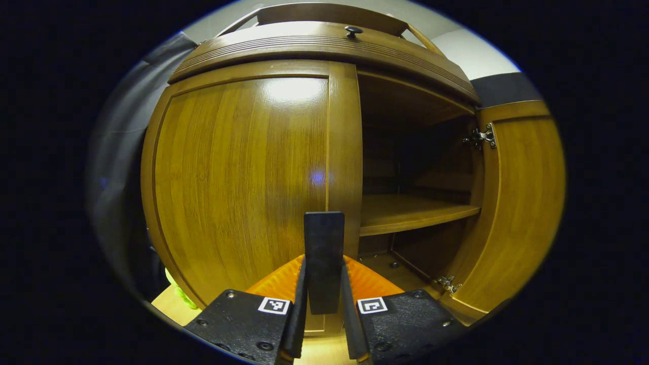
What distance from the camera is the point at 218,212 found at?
0.135 meters

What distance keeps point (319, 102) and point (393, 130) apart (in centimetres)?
39.3

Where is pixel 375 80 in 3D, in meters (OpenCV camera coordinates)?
(0.067, -0.154, 0.161)

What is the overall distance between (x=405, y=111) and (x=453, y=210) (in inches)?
8.96

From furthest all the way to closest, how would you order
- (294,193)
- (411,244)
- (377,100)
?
(411,244) > (377,100) > (294,193)

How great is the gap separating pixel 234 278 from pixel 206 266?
1.63 inches

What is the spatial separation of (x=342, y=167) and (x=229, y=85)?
16.3 cm

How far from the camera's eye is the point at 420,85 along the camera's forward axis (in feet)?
0.513

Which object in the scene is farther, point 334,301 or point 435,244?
point 435,244

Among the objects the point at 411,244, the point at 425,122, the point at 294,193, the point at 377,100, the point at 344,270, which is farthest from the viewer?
the point at 411,244

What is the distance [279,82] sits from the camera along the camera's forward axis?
0.433 ft

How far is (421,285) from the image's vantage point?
12.34 inches

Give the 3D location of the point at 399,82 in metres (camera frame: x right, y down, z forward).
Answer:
(0.099, -0.153, 0.156)

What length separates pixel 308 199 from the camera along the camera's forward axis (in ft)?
0.480

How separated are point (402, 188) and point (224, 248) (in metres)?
0.493

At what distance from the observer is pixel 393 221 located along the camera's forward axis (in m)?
0.179

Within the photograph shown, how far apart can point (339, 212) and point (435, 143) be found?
0.357 meters

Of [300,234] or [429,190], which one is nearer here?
[300,234]

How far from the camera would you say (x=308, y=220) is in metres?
0.115

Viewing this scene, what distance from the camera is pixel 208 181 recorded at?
13.1 centimetres

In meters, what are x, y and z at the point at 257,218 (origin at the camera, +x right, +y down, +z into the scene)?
(-0.063, 0.036, 0.141)

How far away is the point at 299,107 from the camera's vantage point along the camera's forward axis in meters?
0.137

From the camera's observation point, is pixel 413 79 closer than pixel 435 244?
Yes
